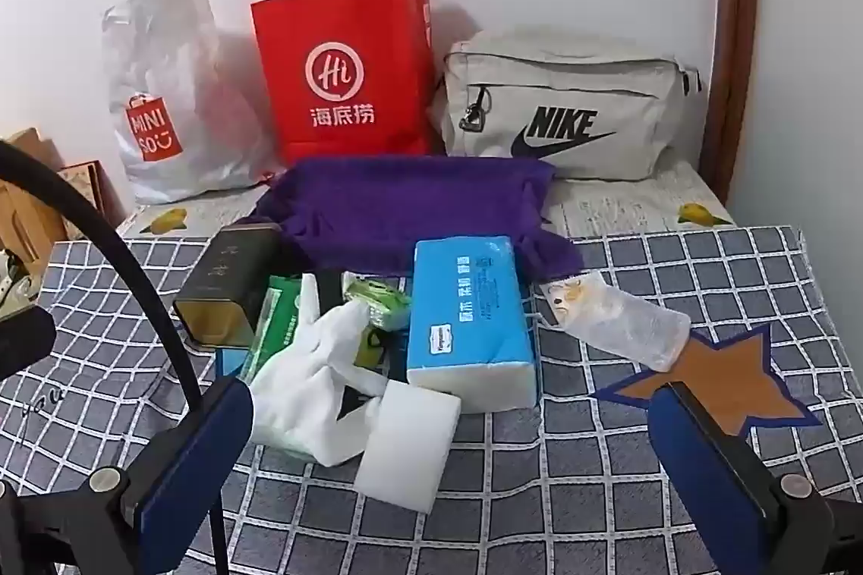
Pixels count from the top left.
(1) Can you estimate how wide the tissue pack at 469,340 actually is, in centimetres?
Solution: About 8.5 cm
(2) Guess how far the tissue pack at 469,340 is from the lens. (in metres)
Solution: About 0.320 m
